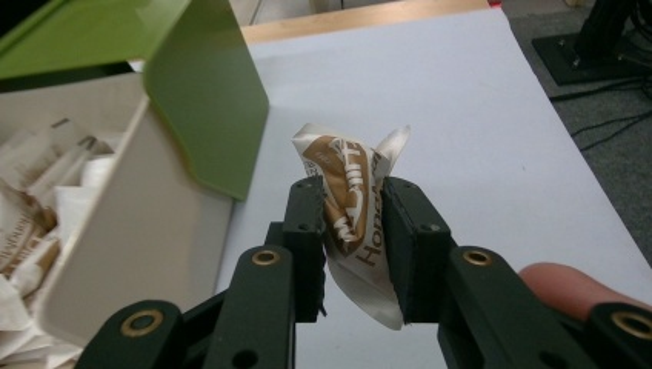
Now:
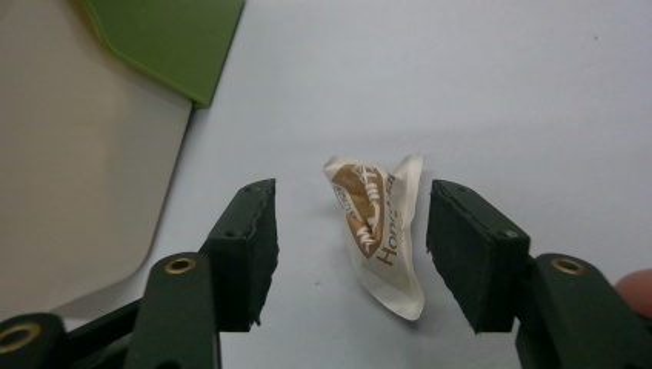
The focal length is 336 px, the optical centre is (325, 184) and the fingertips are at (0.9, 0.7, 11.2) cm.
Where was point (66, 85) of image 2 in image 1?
[170, 208]
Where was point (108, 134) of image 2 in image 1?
[188, 237]
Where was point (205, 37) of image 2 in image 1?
[244, 149]
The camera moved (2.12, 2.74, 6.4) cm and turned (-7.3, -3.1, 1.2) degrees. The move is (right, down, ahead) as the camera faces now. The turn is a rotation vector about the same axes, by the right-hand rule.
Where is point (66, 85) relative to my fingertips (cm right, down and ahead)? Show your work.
In image 1: (170, 208)
Lens distortion: small
With the camera's turn undone = (170, 208) rotated by (7.3, 3.1, -1.2) degrees = (192, 168)
Parallax in x = 192 − 66 = 126 px
Pixels from centre = 192 − 325 = -133 px
Depth = (focal length × move right − pixels from centre × move ahead) ÷ parallax = (336 × 2.12 − (-133) × 6.4) ÷ 126 = (712.32 − (-851.2)) ÷ 126 = 1563.52 ÷ 126 = 12.4 cm
Right of the camera = (x − centre x) × depth ÷ focal length = (66 − 325) × 12.4 ÷ 336 = -9.6 cm
Down from the camera = (y − centre y) × depth ÷ focal length = (85 − 184) × 12.4 ÷ 336 = -3.7 cm
Offset = (right, down, depth) − fingertips = (-9.6, -3.7, 12.4) − (0.9, 0.7, 11.2) = (-10.5, -4.4, 1.2) cm
Between the fingers? no
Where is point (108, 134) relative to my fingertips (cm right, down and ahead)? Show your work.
In image 1: (188, 237)
Lens distortion: small
With the camera's turn undone = (188, 237) rotated by (7.3, 3.1, -1.2) degrees = (211, 196)
Parallax in x = 211 − 108 = 103 px
Pixels from centre = 211 − 325 = -114 px
Depth = (focal length × move right − pixels from centre × move ahead) ÷ parallax = (336 × 2.12 − (-114) × 6.4) ÷ 103 = (712.32 − (-729.6)) ÷ 103 = 1441.92 ÷ 103 = 14.0 cm
Right of the camera = (x − centre x) × depth ÷ focal length = (108 − 325) × 14.0 ÷ 336 = -9.0 cm
Down from the camera = (y − centre y) × depth ÷ focal length = (134 − 184) × 14.0 ÷ 336 = -2.1 cm
Offset = (right, down, depth) − fingertips = (-9.0, -2.1, 14.0) − (0.9, 0.7, 11.2) = (-9.9, -2.8, 2.8) cm
Between the fingers? no
